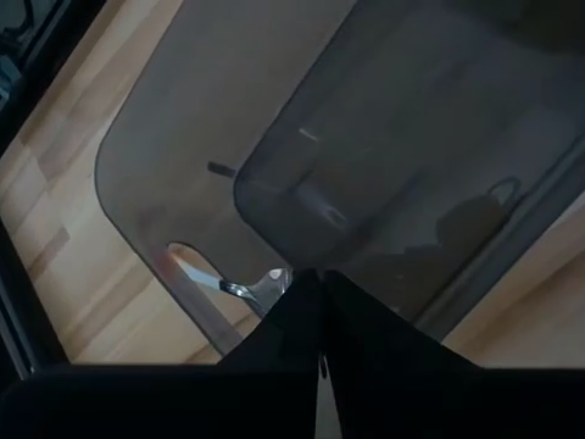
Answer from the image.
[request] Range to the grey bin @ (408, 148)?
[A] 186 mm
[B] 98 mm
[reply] A
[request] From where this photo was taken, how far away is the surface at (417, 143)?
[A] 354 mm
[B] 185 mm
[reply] B
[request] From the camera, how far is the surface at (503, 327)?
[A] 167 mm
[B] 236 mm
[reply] A
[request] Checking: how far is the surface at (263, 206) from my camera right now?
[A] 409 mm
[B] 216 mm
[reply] B
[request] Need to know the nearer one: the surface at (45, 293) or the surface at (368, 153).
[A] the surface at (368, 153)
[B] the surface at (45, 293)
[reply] A
